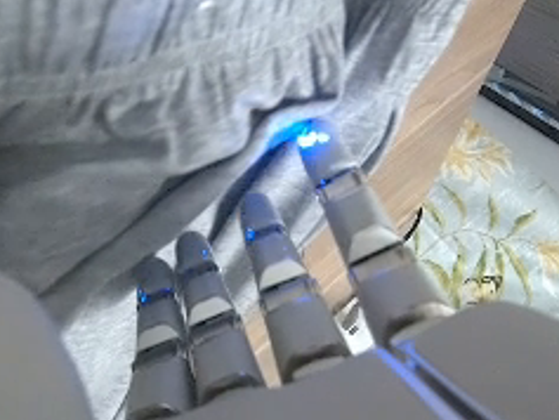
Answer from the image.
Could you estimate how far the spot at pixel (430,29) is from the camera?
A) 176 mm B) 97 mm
A
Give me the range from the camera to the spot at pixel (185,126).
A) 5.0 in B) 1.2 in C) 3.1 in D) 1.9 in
A
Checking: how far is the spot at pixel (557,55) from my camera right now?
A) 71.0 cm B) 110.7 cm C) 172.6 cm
C
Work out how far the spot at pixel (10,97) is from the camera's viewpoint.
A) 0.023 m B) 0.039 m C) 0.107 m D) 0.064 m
C
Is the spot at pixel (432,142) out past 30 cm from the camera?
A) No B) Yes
B
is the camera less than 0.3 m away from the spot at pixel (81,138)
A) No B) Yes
B
